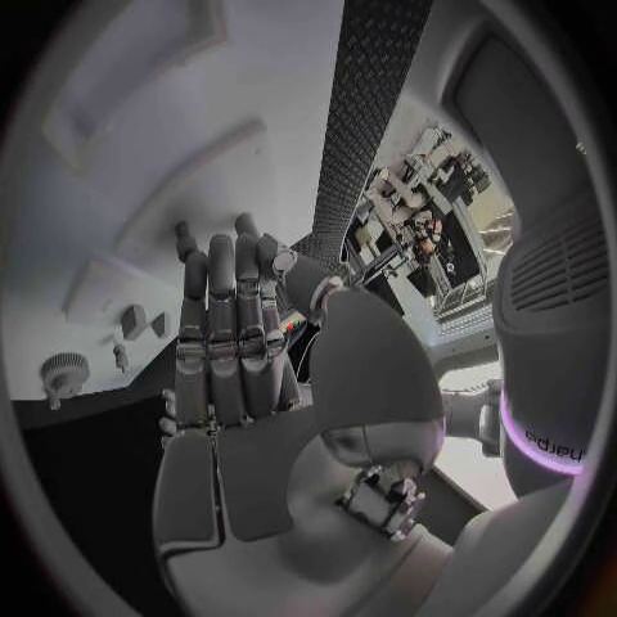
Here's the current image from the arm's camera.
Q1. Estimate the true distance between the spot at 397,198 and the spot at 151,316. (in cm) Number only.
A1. 289.2

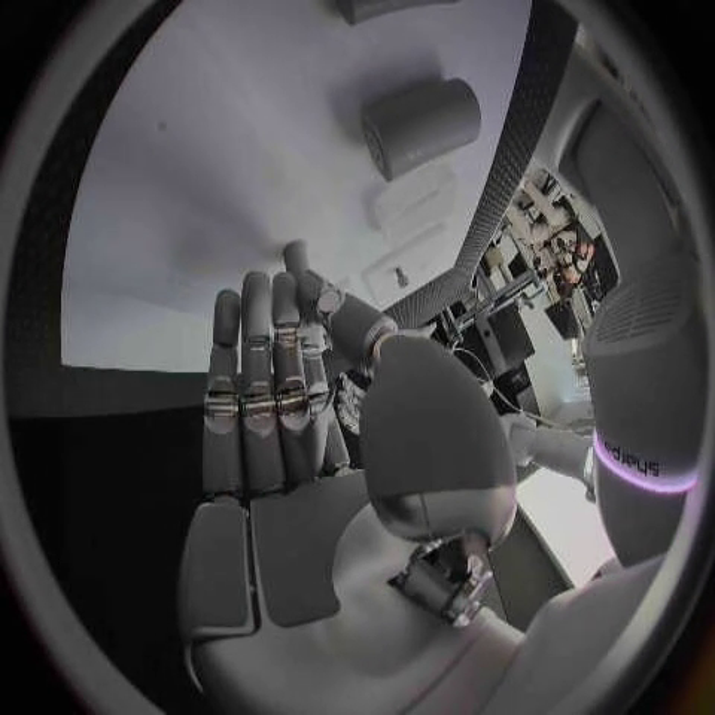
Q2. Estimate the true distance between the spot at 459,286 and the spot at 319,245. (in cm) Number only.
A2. 47.8

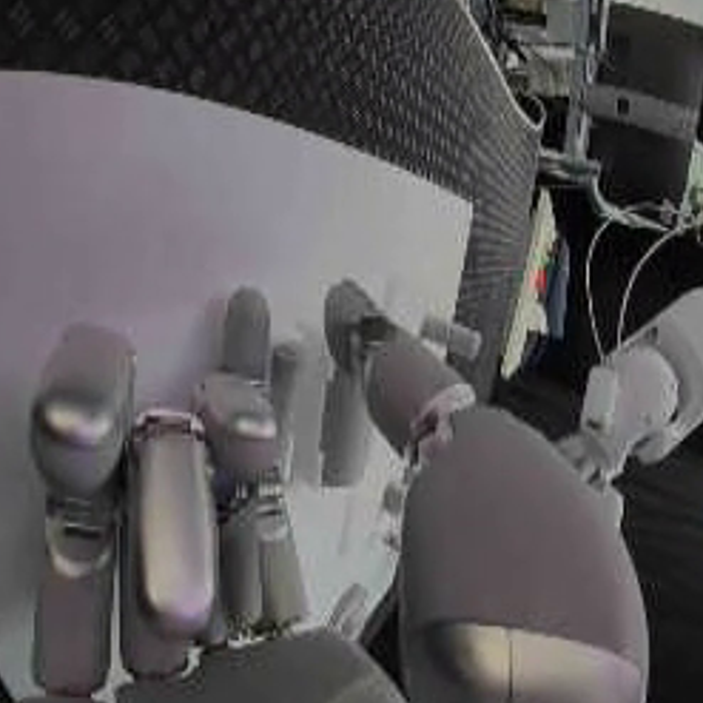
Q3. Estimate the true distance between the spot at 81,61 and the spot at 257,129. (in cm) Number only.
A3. 6.1

